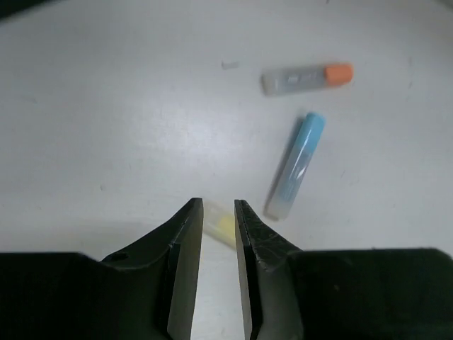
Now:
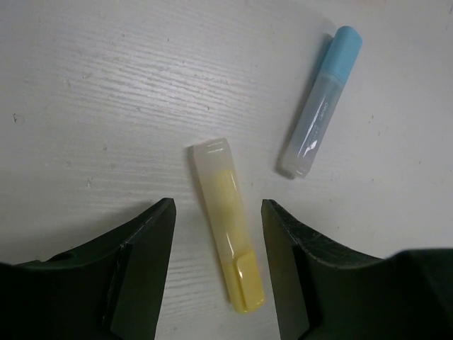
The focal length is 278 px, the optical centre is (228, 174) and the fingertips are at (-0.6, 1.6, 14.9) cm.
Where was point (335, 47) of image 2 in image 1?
[305, 127]
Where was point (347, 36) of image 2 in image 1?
[313, 119]
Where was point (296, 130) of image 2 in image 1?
[277, 186]
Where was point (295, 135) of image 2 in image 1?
[277, 190]
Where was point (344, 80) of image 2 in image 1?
[312, 149]
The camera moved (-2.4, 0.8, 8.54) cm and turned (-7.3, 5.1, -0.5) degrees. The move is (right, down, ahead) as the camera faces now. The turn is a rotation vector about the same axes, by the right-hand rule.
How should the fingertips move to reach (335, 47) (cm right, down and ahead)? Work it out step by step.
Same point in image 1: (305, 127)
Lens distortion: small
Without the rotation = (305, 127) rotated by (7.3, -5.1, 0.5) degrees = (281, 92)
Disparity in x = 281 - 335 = -54 px
Pixels from centre = 281 - 228 = 53 px
Depth = (focal length * move right - pixels from centre * move ahead) / disparity = (278 * (-2.4) - 53 * 8.54) / (-54) = (-667.2 - 452.62) / (-54) = -1119.82 / (-54) = 20.7 cm
Right of the camera ~ 8.1 cm
Down from the camera ~ -9.6 cm
From the fingertips = (right, down, depth) - fingertips = (8.1, -9.6, 20.7) - (-0.6, 1.6, 14.9) = (8.7, -11.2, 5.8) cm
If I closed now, would that point be between the fingertips? no
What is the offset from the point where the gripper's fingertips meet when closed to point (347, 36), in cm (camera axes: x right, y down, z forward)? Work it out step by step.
Same point in image 1: (313, 119)
Lens distortion: small
Without the rotation = (313, 119) rotated by (7.3, -5.1, 0.5) degrees = (290, 83)
Disparity in x = 290 - 347 = -57 px
Pixels from centre = 290 - 228 = 62 px
Depth = (focal length * move right - pixels from centre * move ahead) / disparity = (278 * (-2.4) - 62 * 8.54) / (-57) = (-667.2 - 529.48) / (-57) = -1196.68 / (-57) = 21.0 cm
Right of the camera = (x - centre x) * depth / focal length = (347 - 228) * 21.0 / 278 = 9.0 cm
Down from the camera = (y - centre y) * depth / focal length = (36 - 174) * 21.0 / 278 = -10.4 cm
From the fingertips = (right, down, depth) - fingertips = (9.0, -10.4, 21.0) - (-0.6, 1.6, 14.9) = (9.6, -12.0, 6.1) cm
If I closed now, would that point be between the fingertips? no
